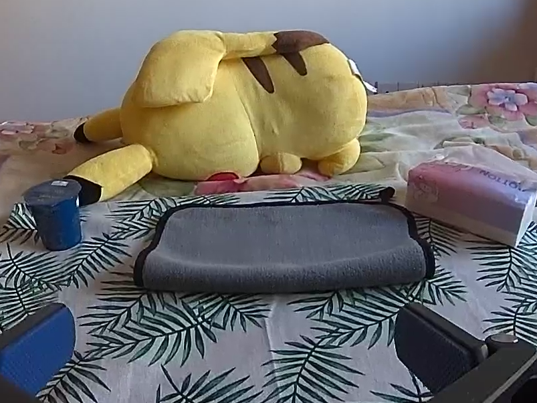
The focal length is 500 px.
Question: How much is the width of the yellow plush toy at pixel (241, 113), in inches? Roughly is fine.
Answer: 8 in wide.

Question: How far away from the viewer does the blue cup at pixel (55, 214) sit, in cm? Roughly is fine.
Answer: I'd say 54 cm.

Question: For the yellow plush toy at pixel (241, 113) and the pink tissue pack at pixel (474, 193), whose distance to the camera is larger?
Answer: I'd go with the yellow plush toy.

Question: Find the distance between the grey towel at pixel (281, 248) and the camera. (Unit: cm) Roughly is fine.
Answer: Close to 53 cm.

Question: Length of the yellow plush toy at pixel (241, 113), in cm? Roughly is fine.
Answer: around 39 cm

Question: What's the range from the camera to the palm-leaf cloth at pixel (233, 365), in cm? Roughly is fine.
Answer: 39 cm.

